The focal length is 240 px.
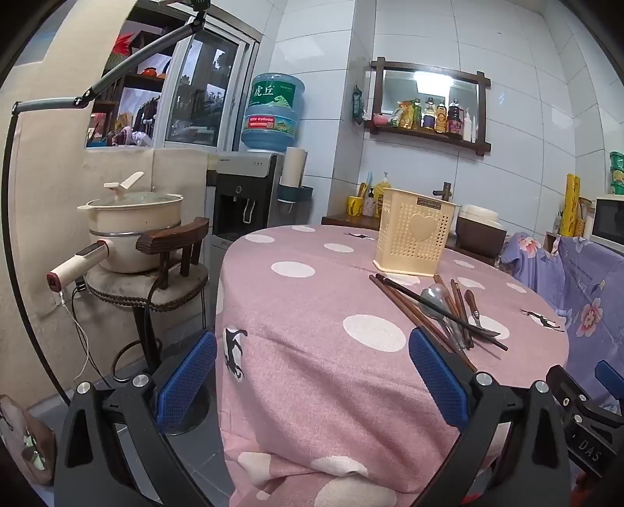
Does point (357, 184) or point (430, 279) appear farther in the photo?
point (357, 184)

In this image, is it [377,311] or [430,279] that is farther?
[430,279]

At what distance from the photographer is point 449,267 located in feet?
1.748

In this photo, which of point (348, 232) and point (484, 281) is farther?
point (348, 232)

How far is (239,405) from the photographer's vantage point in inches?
8.41

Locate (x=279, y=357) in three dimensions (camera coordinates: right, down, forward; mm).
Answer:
(-30, 87, 205)

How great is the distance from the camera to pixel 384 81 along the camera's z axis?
3.796 ft

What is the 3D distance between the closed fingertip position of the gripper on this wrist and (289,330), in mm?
101

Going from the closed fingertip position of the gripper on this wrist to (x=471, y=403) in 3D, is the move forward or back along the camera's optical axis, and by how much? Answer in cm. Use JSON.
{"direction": "back", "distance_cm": 7.8}

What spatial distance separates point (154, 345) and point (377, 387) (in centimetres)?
70.5

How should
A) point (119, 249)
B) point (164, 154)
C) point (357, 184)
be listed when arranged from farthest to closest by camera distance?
1. point (357, 184)
2. point (164, 154)
3. point (119, 249)

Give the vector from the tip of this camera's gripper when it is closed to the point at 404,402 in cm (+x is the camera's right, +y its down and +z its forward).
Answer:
(7.2, 7.6, 2.5)

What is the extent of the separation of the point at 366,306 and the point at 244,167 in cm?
86.2

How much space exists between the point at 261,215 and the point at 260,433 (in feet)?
2.857

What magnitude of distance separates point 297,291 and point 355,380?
0.521 ft

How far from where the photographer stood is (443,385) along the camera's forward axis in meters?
0.070

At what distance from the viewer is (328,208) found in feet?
3.702

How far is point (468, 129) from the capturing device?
959 mm

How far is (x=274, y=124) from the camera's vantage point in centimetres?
90.9

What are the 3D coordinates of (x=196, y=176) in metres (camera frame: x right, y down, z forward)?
(-0.528, -0.387, 0.951)

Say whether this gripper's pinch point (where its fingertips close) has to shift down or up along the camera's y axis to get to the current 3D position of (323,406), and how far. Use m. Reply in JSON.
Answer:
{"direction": "down", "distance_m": 0.085}

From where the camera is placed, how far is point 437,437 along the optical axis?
0.135 metres

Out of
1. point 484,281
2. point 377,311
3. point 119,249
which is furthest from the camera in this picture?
point 484,281

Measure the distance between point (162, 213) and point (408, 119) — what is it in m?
1.292

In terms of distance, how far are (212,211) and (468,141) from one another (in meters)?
1.404

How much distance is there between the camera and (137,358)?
0.778m

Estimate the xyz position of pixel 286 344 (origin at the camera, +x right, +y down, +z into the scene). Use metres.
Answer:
(-0.024, 0.076, 0.209)
